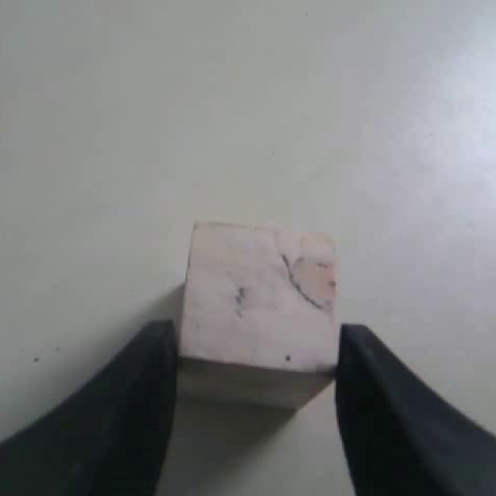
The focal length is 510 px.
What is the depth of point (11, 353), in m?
0.15
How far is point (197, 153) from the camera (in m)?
0.20
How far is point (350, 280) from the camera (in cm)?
17.7
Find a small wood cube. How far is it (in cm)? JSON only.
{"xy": [259, 331], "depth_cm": 11.2}
